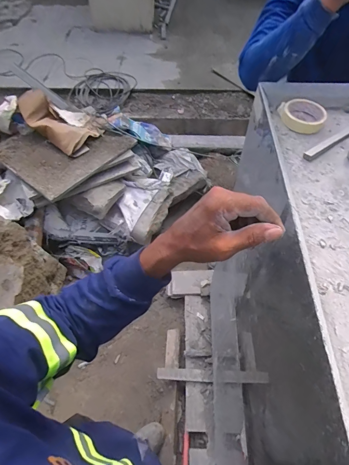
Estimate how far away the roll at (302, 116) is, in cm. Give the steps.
Endpoints: (277, 111), (326, 111)
Actual span ≈ 11.4 cm
Span in pixels = 326 − 277 = 49 px
Focal length ≈ 300 px
Depth = focal length × actual span ÷ span in pixels = 300 × 11.4 ÷ 49 = 69.8 cm
